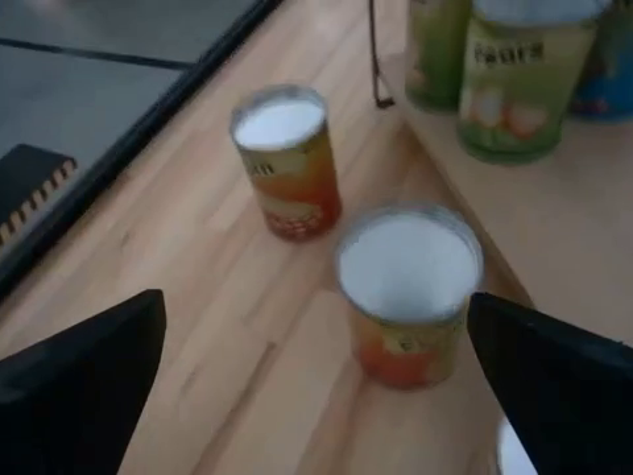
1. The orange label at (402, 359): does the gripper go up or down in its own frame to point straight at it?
Move the gripper down.
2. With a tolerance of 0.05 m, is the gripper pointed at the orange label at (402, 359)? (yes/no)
no
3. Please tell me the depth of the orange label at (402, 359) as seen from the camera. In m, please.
I'd say 0.218 m.
